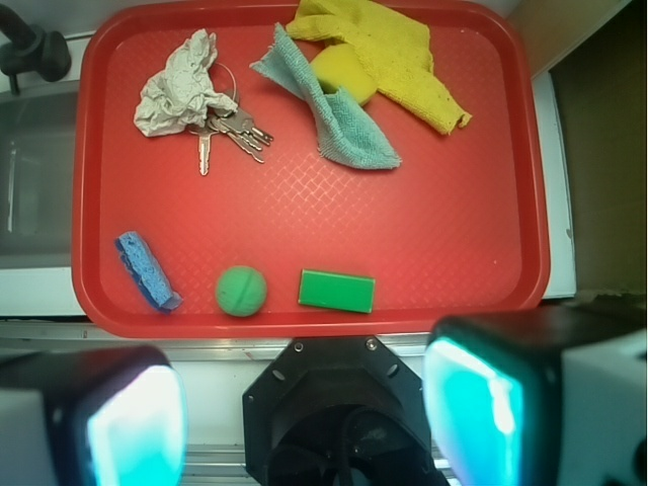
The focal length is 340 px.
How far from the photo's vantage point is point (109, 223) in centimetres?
28.7

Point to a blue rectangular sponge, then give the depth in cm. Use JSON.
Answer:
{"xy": [147, 270], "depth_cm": 26.4}

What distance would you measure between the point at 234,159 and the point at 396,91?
0.15 metres

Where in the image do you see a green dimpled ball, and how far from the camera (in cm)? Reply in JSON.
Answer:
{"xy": [241, 291], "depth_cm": 25.9}

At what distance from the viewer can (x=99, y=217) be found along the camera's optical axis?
28.8 cm

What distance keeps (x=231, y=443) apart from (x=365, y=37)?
364 millimetres

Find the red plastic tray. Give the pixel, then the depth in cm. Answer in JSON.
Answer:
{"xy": [304, 324], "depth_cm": 26.7}

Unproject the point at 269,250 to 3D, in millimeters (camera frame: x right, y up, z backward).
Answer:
(-32, -2, -284)

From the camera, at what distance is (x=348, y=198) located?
0.29m

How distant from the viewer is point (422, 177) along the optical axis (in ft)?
0.94

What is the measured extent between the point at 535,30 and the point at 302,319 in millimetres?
314

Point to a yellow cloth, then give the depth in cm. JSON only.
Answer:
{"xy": [390, 56], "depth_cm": 27.3}

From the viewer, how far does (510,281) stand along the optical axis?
28.3 cm

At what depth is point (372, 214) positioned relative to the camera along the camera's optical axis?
0.939 feet

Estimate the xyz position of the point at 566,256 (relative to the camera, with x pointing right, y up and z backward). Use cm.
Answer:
(23.5, -0.8, -28.9)

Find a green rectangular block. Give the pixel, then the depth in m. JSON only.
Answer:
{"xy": [336, 291], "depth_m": 0.268}

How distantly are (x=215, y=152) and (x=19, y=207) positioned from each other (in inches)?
8.42

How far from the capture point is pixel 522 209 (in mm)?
279

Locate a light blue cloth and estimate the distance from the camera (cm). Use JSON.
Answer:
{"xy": [339, 122], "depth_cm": 26.3}

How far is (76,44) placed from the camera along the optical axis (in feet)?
1.03
